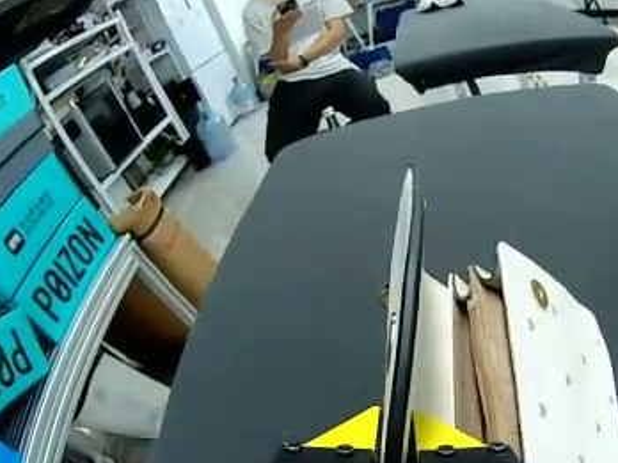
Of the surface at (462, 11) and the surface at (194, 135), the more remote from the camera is the surface at (194, 135).
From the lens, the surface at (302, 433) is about 295 millimetres away.
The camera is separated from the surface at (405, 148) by 578 millimetres.
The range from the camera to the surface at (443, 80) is 960 millimetres.
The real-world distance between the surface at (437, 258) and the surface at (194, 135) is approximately 3719 millimetres.
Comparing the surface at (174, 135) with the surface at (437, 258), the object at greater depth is the surface at (174, 135).
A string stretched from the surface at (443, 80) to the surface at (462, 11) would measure 750 millimetres.
